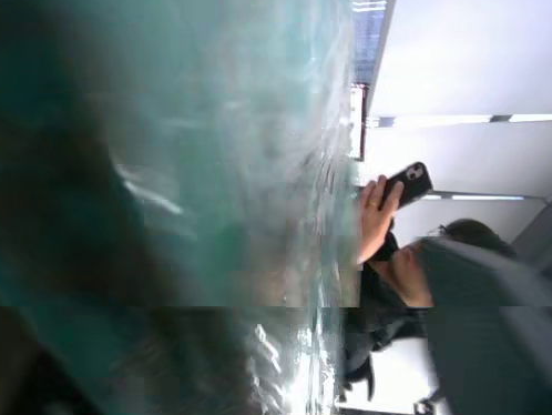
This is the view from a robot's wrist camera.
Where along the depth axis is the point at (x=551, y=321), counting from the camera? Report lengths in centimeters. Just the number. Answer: 8.4
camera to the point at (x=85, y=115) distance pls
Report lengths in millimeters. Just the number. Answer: 62
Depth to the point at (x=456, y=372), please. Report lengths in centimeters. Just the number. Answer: 9.6
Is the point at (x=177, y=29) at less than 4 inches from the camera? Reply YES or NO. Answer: YES
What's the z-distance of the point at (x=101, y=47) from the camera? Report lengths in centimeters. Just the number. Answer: 6.3
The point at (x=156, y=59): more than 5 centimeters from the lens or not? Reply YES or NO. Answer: YES
